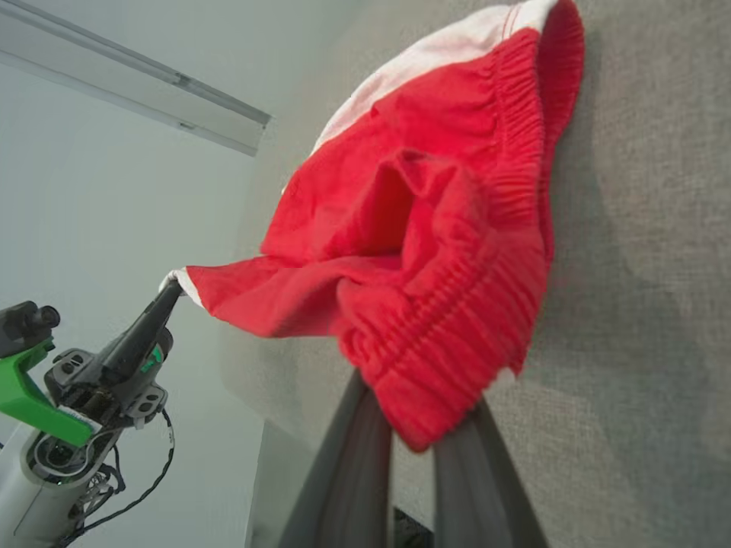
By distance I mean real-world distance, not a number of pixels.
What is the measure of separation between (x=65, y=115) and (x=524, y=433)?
1093mm

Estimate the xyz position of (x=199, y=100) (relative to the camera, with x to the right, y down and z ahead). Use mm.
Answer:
(-424, -447, 987)

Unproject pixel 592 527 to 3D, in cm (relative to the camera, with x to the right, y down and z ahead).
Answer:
(8.0, 9.0, 12.3)

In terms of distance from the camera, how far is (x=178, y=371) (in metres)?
0.920

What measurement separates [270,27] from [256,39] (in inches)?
1.95

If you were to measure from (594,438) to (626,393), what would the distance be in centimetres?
2.1

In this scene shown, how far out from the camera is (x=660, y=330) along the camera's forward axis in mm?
110

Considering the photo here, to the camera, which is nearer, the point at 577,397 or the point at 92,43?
the point at 577,397

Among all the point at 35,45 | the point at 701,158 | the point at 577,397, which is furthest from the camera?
the point at 35,45

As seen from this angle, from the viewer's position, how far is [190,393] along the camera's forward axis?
927mm

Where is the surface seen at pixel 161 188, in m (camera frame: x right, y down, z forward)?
(-0.486, -0.205, 0.928)

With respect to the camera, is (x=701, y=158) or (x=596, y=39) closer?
(x=701, y=158)

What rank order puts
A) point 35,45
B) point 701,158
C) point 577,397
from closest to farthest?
point 701,158, point 577,397, point 35,45

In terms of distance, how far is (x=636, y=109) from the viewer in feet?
0.400

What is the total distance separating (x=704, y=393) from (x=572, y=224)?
0.070m

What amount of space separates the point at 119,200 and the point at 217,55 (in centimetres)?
39.3

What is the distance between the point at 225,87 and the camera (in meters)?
0.928

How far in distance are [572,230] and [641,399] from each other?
6.4 centimetres

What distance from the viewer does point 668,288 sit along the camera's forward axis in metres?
0.109

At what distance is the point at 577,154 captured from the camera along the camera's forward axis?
0.140 metres

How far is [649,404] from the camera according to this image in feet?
0.366

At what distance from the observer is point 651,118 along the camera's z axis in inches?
4.62

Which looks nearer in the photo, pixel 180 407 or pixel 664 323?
pixel 664 323
